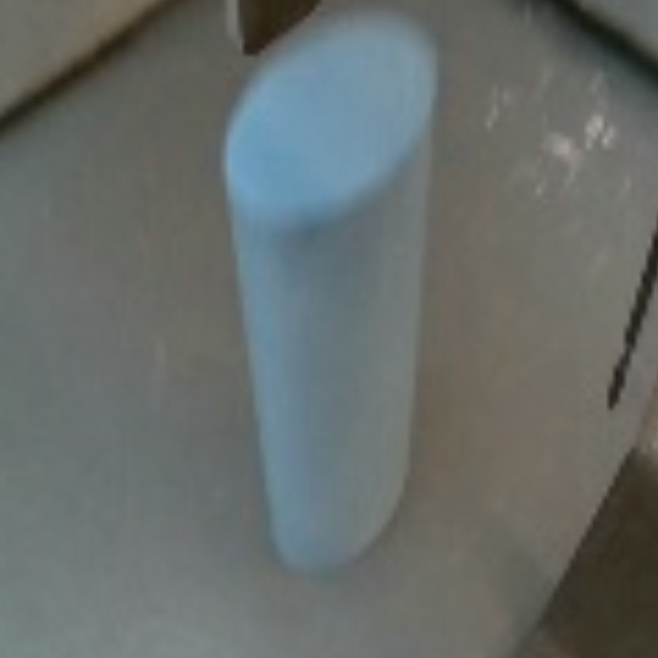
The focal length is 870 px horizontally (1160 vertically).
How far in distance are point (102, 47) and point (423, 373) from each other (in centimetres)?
14.8

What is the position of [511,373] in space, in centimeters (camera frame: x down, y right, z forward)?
(1.0, 5.2, 24.5)

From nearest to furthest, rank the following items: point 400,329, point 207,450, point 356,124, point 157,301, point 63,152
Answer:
1. point 356,124
2. point 400,329
3. point 207,450
4. point 157,301
5. point 63,152

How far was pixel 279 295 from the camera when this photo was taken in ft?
0.496

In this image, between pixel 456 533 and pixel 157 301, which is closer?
pixel 456 533

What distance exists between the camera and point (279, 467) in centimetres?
19.3

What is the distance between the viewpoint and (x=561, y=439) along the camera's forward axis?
0.769 ft

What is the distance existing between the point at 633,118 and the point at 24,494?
211 mm

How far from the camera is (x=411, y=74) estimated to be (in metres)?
0.154

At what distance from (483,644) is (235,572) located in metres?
0.064

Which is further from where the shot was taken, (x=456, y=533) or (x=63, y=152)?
(x=63, y=152)

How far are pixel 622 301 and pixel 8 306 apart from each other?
0.182m

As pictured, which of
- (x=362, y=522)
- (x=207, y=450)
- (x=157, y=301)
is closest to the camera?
(x=362, y=522)

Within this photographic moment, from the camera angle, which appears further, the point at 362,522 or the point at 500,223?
the point at 500,223

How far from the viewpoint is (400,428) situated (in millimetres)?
198

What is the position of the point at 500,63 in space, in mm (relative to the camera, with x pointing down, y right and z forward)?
(-70, 61, 305)

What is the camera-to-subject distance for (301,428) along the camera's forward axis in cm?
17.8

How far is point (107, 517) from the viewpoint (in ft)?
0.750

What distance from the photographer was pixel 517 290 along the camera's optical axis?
0.846 feet

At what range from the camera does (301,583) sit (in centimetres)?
21.8

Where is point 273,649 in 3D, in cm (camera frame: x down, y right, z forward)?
(5.8, -1.3, 21.1)

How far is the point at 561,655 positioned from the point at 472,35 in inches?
6.98

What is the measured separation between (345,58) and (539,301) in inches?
4.73
